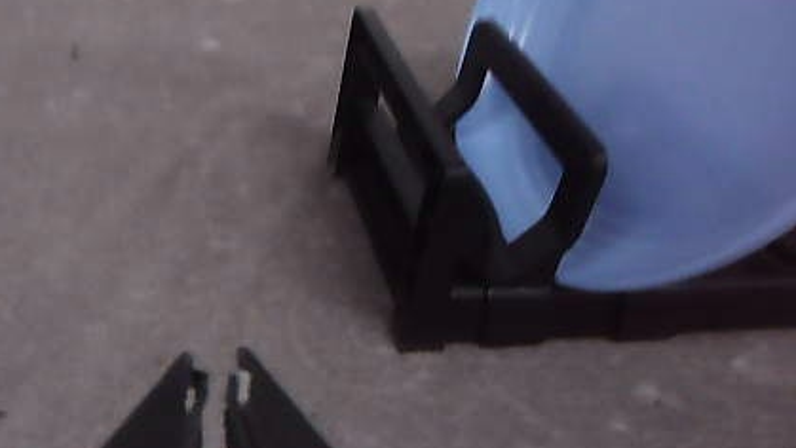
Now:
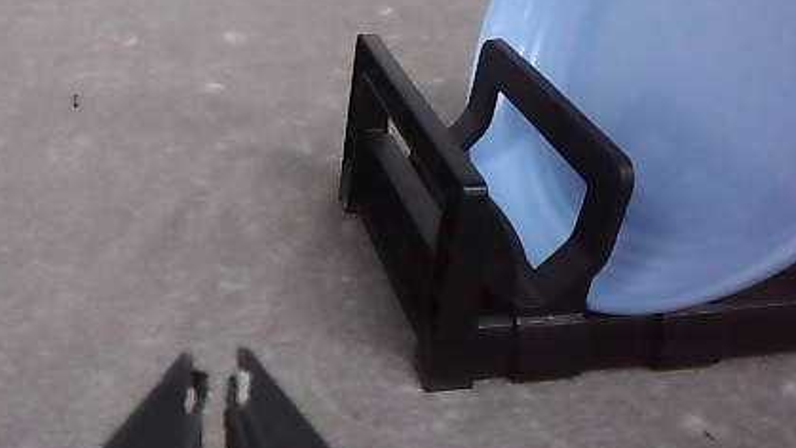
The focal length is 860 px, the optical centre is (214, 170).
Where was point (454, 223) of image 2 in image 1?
[435, 201]
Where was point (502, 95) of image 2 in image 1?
[490, 74]
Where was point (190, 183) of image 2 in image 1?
[185, 141]
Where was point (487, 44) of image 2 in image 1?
[478, 27]
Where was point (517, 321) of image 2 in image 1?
[488, 292]
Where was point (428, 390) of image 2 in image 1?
[401, 351]
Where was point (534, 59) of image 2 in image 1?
[522, 43]
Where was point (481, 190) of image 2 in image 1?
[463, 171]
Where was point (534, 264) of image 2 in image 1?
[509, 238]
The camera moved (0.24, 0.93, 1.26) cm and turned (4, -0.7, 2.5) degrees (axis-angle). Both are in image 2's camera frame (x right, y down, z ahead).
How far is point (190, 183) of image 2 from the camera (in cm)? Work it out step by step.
In image 1: (185, 141)
Lens distortion: small
Without the rotation = (185, 141) rotated by (-4, 0.7, -2.5) degrees = (196, 202)
Parallax in y = 202 − 183 = 19 px
Pixels from centre = 202 − 170 = 32 px
Depth = (focal length × move down − pixels from centre × move ahead) / parallax = (860 × 0.93 − 32 × 1.26) / 19 = (799.8 − 40.32) / 19 = 759.48 / 19 = 40.0 cm
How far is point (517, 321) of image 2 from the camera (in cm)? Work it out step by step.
In image 1: (488, 292)
Lens distortion: small
Without the rotation = (488, 292) rotated by (-4, 0.7, -2.5) degrees = (509, 342)
Parallax in y = 342 − 321 = 21 px
Pixels from centre = 342 − 170 = 172 px
Depth = (focal length × move down − pixels from centre × move ahead) / parallax = (860 × 0.93 − 172 × 1.26) / 21 = (799.8 − 216.72) / 21 = 583.08 / 21 = 27.8 cm
